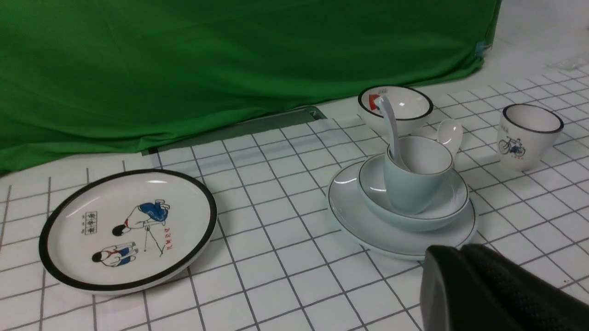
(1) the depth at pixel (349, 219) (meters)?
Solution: 0.496
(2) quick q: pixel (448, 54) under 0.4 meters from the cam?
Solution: no
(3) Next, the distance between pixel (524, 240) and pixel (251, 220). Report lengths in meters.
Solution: 0.325
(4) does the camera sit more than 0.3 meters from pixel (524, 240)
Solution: yes
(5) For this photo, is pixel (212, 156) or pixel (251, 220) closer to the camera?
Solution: pixel (251, 220)
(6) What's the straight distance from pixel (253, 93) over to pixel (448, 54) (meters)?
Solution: 0.409
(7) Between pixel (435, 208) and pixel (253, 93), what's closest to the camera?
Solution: pixel (435, 208)
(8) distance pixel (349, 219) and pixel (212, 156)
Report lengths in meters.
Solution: 0.229
